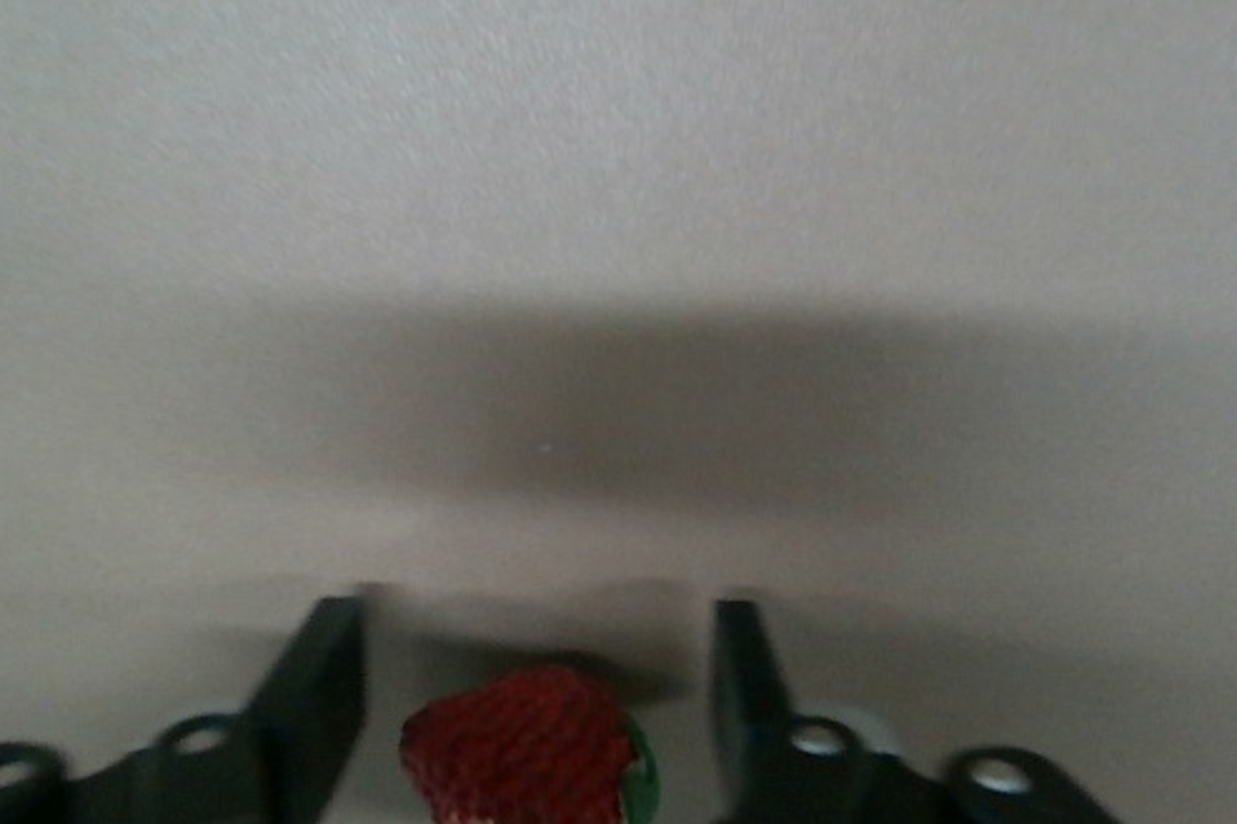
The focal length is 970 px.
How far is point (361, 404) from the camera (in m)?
0.159
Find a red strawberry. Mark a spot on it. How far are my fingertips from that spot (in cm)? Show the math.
Where the fingertips would meet: at (535, 648), depth: about 16.4 cm
Red strawberry: at (519, 760), depth: about 13.7 cm
Ahead = object depth - fingertip depth = 13.7 - 16.4 = -2.7 cm
Right of the fingertips: about -0.1 cm
Down from the fingertips: about 0.6 cm
Total distance = sqrt(ahead^2 + right^2 + down^2) = sqrt((-2.7)^2 + (-0.1)^2 + 0.6^2) = 2.8 cm
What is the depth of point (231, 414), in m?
0.159
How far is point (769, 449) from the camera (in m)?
0.159
